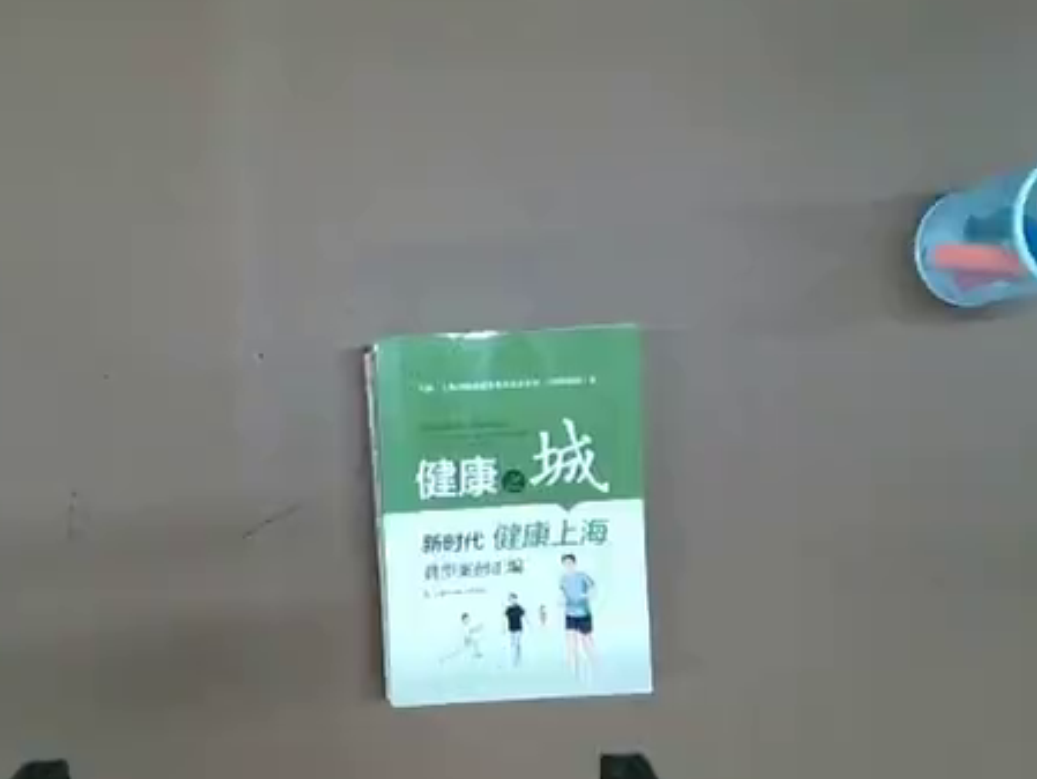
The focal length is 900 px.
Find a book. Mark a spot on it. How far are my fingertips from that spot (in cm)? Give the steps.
Where the fingertips would meet: at (344, 761), depth ≈ 15.6 cm
Book: at (506, 433), depth ≈ 57.4 cm
Forward = object depth - fingertip depth = 57.4 - 15.6 = 41.8 cm
Right of the fingertips ≈ 8.1 cm
Down from the fingertips ≈ -6.4 cm
Total distance = sqrt(forward^2 + right^2 + down^2) = sqrt(41.8^2 + 8.1^2 + (-6.4)^2) = 43.1 cm
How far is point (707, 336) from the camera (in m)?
0.627
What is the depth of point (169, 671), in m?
0.612
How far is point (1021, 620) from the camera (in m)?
0.648
